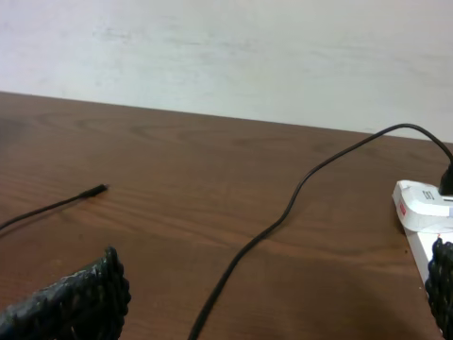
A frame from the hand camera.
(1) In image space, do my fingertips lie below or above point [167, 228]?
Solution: below
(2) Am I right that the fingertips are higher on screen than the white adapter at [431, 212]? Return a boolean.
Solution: false
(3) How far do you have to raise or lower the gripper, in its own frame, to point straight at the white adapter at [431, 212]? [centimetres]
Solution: down by 10.0cm
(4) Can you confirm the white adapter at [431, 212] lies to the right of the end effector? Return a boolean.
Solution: true
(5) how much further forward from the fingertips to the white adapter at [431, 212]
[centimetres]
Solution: approximately 19.5cm
